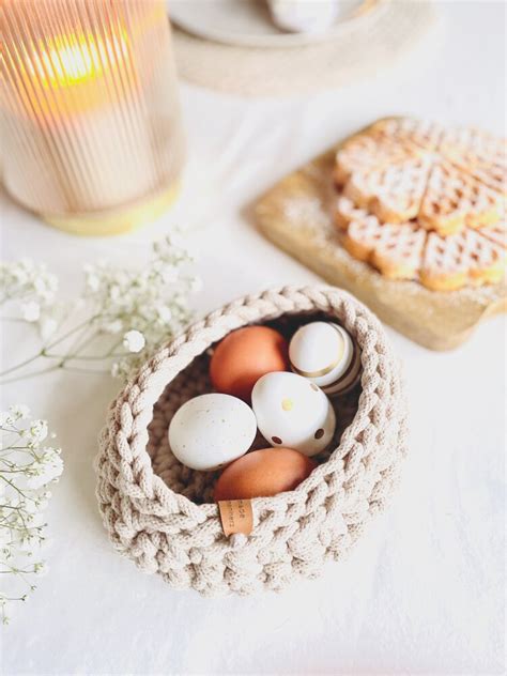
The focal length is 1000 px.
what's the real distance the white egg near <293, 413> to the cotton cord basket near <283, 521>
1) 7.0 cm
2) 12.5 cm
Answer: 1
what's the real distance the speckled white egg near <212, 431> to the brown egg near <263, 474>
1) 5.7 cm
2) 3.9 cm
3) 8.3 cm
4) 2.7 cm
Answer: 2
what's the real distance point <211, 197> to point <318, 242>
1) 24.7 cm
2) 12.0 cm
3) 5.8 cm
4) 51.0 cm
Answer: 2
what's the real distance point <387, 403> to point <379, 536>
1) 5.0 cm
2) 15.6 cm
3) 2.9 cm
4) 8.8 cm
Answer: 4
